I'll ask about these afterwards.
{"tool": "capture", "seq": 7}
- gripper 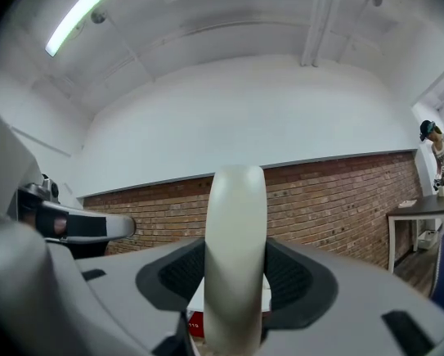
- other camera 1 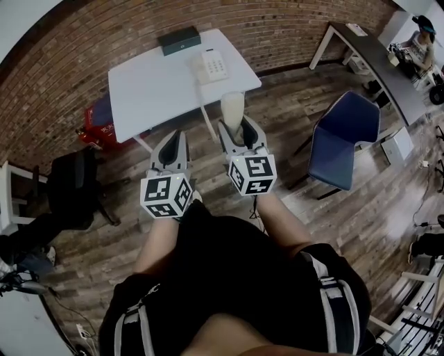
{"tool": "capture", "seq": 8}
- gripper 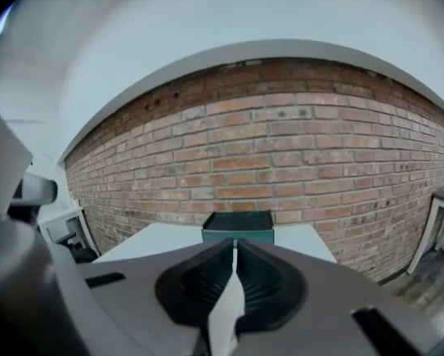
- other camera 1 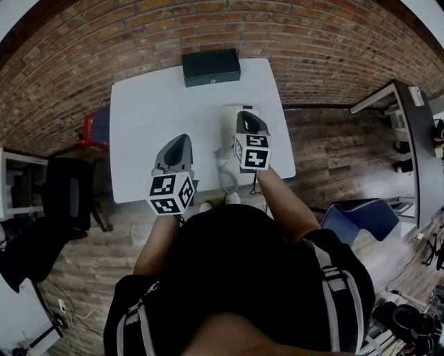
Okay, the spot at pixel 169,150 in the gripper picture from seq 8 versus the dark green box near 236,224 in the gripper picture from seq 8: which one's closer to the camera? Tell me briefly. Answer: That's the dark green box near 236,224 in the gripper picture from seq 8.
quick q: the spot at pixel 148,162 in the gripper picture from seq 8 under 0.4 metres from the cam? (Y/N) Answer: N
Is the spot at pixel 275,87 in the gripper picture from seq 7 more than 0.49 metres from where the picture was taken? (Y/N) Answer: Y
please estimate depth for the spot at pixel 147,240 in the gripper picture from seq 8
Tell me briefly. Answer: That's 0.486 metres.
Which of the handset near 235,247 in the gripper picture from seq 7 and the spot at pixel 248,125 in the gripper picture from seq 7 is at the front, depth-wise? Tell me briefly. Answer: The handset near 235,247 in the gripper picture from seq 7, I think.
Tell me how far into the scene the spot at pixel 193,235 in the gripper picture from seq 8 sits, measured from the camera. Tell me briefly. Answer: Looks like 0.506 metres.
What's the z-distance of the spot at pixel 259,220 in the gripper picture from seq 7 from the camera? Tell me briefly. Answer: Maybe 0.100 metres.
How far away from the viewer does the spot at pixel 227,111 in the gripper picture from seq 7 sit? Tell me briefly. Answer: It's about 1.129 metres away.
